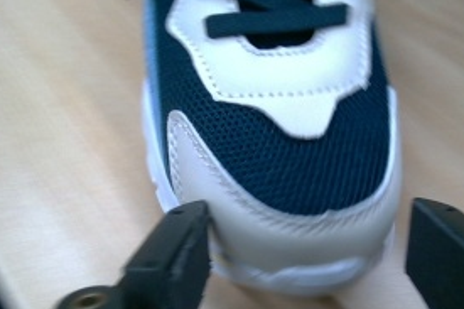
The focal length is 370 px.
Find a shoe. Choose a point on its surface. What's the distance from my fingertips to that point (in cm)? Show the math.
Where the fingertips would meet: at (308, 227), depth ≈ 11.2 cm
Shoe: at (270, 127), depth ≈ 11.4 cm
Forward = object depth - fingertip depth = 11.4 - 11.2 = 0.2 cm
Right of the fingertips ≈ -1.1 cm
Down from the fingertips ≈ -3.1 cm
Total distance = √(forward² + right² + down²) = √(0.2² + (-1.1)² + (-3.1)²) = 3.3 cm
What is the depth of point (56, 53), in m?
0.176
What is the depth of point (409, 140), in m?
0.164
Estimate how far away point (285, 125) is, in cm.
11.5
